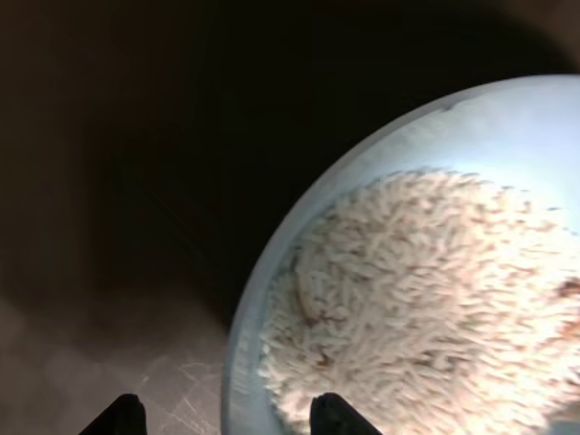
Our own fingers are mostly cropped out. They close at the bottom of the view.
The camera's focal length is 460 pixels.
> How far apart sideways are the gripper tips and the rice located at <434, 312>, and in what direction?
Right 0.058 m.
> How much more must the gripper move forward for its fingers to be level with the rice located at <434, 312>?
0.036 m.
